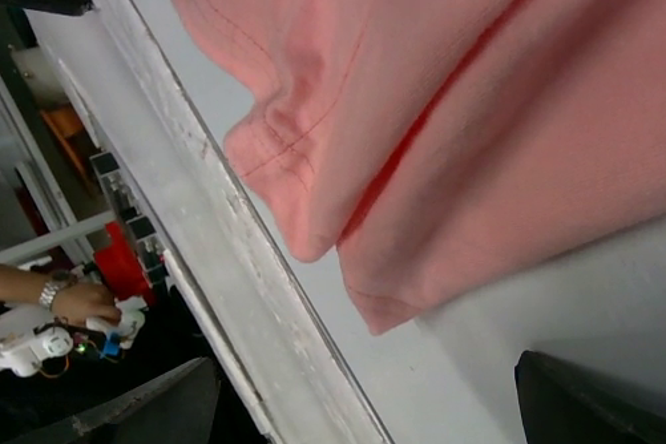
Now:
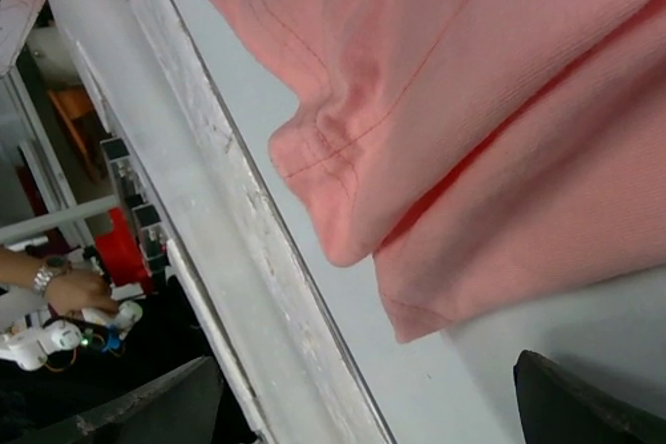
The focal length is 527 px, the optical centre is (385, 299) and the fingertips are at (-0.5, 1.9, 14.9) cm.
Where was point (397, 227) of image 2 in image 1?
[353, 217]
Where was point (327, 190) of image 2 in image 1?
[286, 186]
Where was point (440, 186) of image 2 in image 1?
[385, 172]
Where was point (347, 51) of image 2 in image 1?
[289, 42]
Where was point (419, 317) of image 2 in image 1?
[388, 307]
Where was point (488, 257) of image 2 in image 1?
[443, 241]
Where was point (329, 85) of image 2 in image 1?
[277, 79]
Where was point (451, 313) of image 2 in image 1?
[419, 301]
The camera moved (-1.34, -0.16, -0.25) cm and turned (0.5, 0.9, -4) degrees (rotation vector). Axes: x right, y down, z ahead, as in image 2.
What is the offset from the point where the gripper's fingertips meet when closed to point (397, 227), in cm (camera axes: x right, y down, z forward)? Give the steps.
In image 1: (353, 217)
Lens distortion: small
With the camera's turn undone = (353, 217) rotated by (-0.5, -0.9, 4) degrees = (350, 219)
Shift in x = 350 − 397 = -47 px
Pixels from centre = 350 − 385 = -35 px
Depth = (focal length × move right − pixels from centre × move ahead) ÷ shift = (527 × (-1.34) − (-35) × (-0.25)) ÷ (-47) = (-706.18 − 8.75) ÷ (-47) = -714.93 ÷ (-47) = 15.2 cm
Right of the camera = (x − centre x) × depth ÷ focal length = (397 − 385) × 15.2 ÷ 527 = 0.3 cm
Down from the camera = (y − centre y) × depth ÷ focal length = (227 − 299) × 15.2 ÷ 527 = -2.1 cm
Offset = (right, down, depth) − fingertips = (0.3, -2.1, 15.2) − (-0.5, 1.9, 14.9) = (0.8, -4.0, 0.3) cm
Between the fingers? no
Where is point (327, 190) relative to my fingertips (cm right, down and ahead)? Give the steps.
In image 1: (286, 186)
Lens distortion: small
With the camera's turn undone = (286, 186) rotated by (-0.5, -0.9, 4) degrees = (286, 184)
Shift in x = 286 − 327 = -41 px
Pixels from centre = 286 − 385 = -99 px
Depth = (focal length × move right − pixels from centre × move ahead) ÷ shift = (527 × (-1.34) − (-99) × (-0.25)) ÷ (-41) = (-706.18 − 24.75) ÷ (-41) = -730.93 ÷ (-41) = 17.8 cm
Right of the camera = (x − centre x) × depth ÷ focal length = (327 − 385) × 17.8 ÷ 527 = -2.0 cm
Down from the camera = (y − centre y) × depth ÷ focal length = (190 − 299) × 17.8 ÷ 527 = -3.7 cm
Offset = (right, down, depth) − fingertips = (-2.0, -3.7, 17.8) − (-0.5, 1.9, 14.9) = (-1.5, -5.6, 2.9) cm
Between the fingers? no
